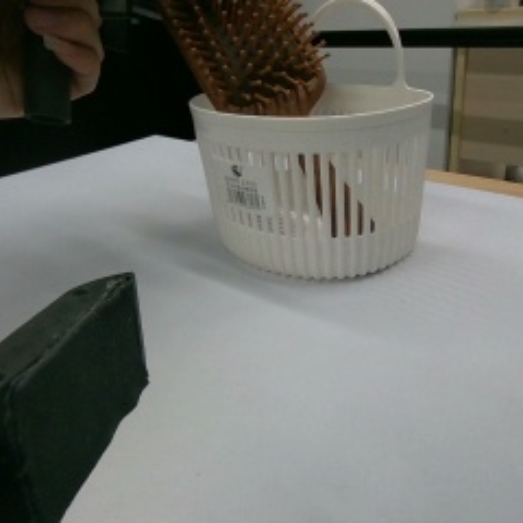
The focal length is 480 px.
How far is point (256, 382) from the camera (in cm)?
21.8
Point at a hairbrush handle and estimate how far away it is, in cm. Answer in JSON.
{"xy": [46, 75], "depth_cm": 26.7}
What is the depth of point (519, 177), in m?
1.833
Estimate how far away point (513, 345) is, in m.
0.231
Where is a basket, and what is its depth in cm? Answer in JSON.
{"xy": [317, 175], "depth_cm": 25.8}
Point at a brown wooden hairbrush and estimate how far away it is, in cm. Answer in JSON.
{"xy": [251, 55], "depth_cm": 28.5}
